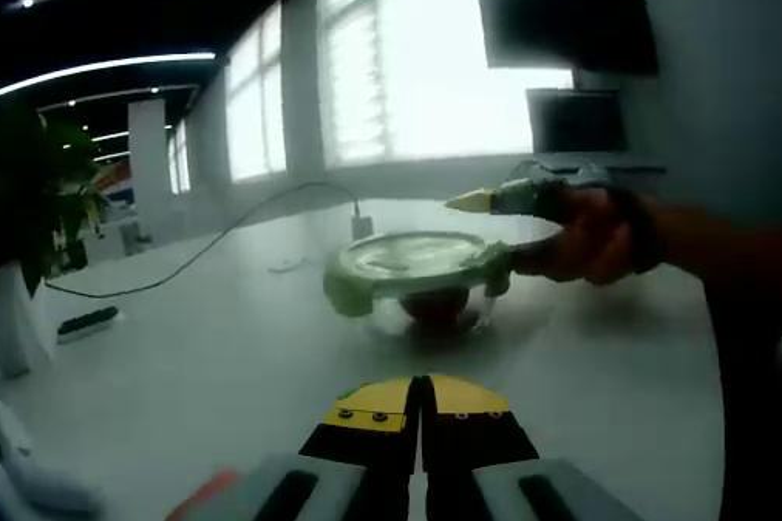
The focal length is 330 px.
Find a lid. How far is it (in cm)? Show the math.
Position in the image: (387, 266)
Edge pixels: (325, 282), (505, 255)
Size in the image = √((505 - 325)² + (282 - 255)²) = 182 px
Actual size ≈ 15.6 cm
Depth = focal length × actual size / size in the image = 330 × 15.6 / 182 = 28.3 cm
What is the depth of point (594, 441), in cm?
14.4
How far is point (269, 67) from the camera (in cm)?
284.9
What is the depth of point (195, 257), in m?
0.627
